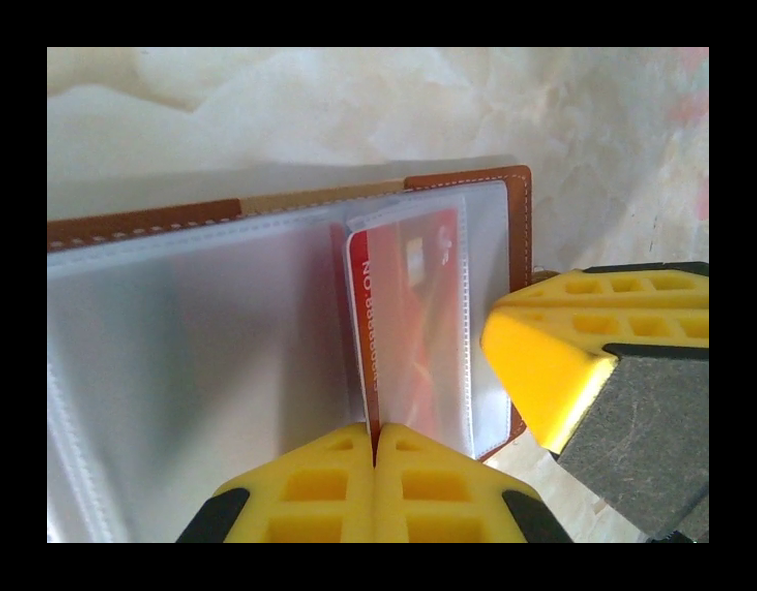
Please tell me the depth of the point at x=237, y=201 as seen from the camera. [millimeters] About 86 millimeters
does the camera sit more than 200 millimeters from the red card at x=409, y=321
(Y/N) N
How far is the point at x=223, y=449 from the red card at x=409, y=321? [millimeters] About 54 millimeters
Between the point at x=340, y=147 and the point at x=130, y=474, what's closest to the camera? The point at x=130, y=474
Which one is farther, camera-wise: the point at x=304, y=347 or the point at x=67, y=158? The point at x=304, y=347
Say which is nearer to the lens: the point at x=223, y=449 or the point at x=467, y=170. The point at x=223, y=449
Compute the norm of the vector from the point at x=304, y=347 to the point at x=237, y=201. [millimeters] About 36 millimeters
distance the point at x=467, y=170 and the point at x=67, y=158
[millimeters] About 104 millimeters
